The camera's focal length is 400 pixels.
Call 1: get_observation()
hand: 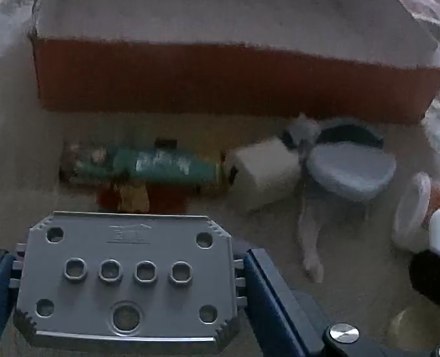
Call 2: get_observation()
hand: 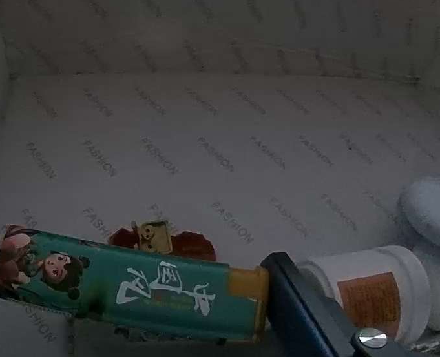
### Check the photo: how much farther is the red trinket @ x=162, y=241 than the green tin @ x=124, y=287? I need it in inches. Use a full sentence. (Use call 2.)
Relative to the green tin @ x=124, y=287, the red trinket @ x=162, y=241 is further back by 1.6 in.

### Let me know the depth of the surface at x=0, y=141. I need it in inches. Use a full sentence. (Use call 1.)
The photo places the surface at x=0, y=141 at a depth of 7.1 in.

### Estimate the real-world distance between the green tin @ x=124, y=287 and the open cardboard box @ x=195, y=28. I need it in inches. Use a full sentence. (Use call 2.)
The distance of the green tin @ x=124, y=287 from the open cardboard box @ x=195, y=28 is about 5.5 in.

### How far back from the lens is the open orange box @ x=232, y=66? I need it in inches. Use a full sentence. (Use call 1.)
The camera depth at the open orange box @ x=232, y=66 is 7.9 in.

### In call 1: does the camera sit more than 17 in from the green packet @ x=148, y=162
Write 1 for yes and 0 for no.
0

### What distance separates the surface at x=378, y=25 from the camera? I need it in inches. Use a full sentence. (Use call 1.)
Along the camera's viewing axis, the surface at x=378, y=25 is 13.0 in out.

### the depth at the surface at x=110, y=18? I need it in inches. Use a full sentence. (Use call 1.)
Looking through the camera, the surface at x=110, y=18 is about 10.5 in away.

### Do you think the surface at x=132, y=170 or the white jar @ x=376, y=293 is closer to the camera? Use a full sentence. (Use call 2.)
Looking at the surface at x=132, y=170 and the white jar @ x=376, y=293, what sits nearer the lens is the white jar @ x=376, y=293.

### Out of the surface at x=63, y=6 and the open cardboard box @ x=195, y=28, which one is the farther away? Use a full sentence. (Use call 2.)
When the surface at x=63, y=6 and the open cardboard box @ x=195, y=28 are compared by camera distance, the farther is the open cardboard box @ x=195, y=28.

